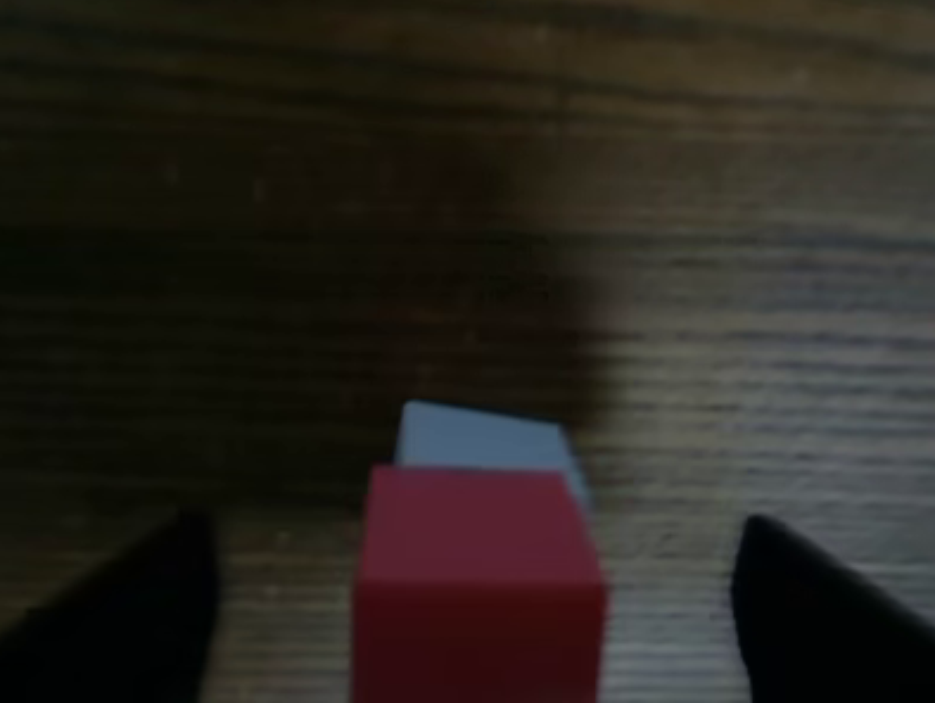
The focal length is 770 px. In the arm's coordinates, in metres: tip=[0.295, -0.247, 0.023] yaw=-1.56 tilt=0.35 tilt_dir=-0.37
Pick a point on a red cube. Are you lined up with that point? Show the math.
Red cube: at (480, 585)
Spot straight below the gripper: (466, 562)
Offset right in the picture ≈ -0.001 m
Offset up in the picture ≈ 0.011 m (measured parallel to the ground, though from here the point appears below the landing spot)
Picture right, in the arm's axes = (cos(yaw), sin(yaw)) = (cos(-1.56), sin(-1.56)) = (0.011, -1.000)
Picture up, in the arm's axes = (-sin(yaw), cos(yaw)) = (1.000, 0.011)
Move = offset right × picture right + offset up × picture up = -0.001 × (0.011, -1.000) + 0.011 × (1.000, 0.011) = (0.011, 0.001) m
Goal = tip + move = (0.295, -0.247) + (0.011, 0.001) = (0.306, -0.246) m
Distance to move = √(0.011² + 0.001²) = 0.011 m
Lined up (within 0.02 m)? 0.011 < 0.02, so yes
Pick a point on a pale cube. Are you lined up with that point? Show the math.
Pale cube: at (482, 438)
Spot straight below the gripper: (466, 562)
Offset right in the picture ≈ 0.004 m
Offset up in the picture ≈ 0.008 m
Picture right, in the arm's axes = (cos(yaw), sin(yaw)) = (cos(-1.56), sin(-1.56)) = (0.011, -1.000)
Picture up, in the arm's axes = (-sin(yaw), cos(yaw)) = (1.000, 0.011)
Move = offset right × picture right + offset up × picture up = 0.004 × (0.011, -1.000) + 0.008 × (1.000, 0.011) = (0.008, -0.004) m
Goal = tip + move = (0.295, -0.247) + (0.008, -0.004) = (0.303, -0.251) m
Distance to move = √(0.008² + (-0.004)²) = 0.009 m
Lined up (within 0.02 m)? 0.009 < 0.02, so yes
